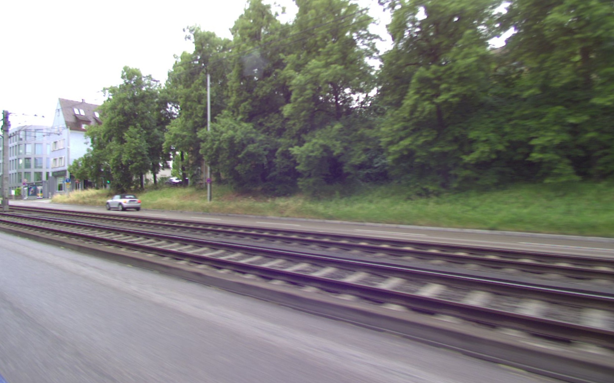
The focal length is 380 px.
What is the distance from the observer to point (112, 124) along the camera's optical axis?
41073 mm

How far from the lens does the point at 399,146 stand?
20.9 m

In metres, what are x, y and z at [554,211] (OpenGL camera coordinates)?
(10.05, -0.79, -16.05)

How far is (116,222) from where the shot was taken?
17.7 metres

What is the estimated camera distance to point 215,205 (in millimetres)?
27831

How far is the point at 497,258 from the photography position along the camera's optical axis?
28.9 ft

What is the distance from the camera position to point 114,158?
1588 inches

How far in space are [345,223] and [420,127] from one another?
6.38 meters

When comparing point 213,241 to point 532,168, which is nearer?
point 213,241

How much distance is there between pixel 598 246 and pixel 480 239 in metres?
3.16

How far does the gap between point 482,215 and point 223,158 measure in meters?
20.9

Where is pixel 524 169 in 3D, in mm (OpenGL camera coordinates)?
(14989, 1493, -27140)

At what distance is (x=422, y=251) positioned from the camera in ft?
32.2

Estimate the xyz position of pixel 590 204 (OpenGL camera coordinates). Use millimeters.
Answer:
(11409, -487, -16033)

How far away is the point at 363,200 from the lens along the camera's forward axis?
2291cm

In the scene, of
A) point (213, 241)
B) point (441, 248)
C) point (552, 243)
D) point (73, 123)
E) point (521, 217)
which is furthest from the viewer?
point (73, 123)

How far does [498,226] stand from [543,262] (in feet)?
26.8

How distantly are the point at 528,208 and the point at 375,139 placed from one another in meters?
10.3

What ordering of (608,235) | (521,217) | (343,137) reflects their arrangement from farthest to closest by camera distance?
(343,137)
(521,217)
(608,235)

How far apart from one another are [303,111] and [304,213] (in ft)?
26.0

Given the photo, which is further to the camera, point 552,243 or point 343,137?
point 343,137

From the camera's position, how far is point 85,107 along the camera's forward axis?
224 ft

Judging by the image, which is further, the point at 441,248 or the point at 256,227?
the point at 256,227
